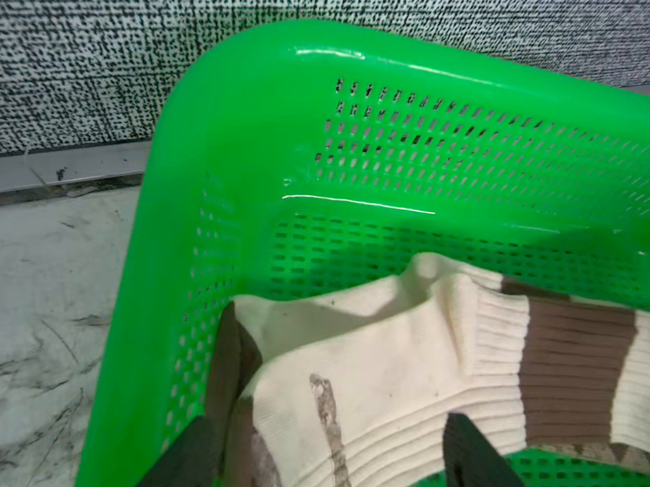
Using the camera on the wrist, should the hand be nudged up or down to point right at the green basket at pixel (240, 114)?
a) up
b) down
a
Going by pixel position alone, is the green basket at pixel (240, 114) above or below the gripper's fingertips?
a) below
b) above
b
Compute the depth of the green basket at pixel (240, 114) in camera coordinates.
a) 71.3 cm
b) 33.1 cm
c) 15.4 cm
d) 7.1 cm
c
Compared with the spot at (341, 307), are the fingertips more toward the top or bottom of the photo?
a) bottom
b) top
a
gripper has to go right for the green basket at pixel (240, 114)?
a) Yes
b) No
b
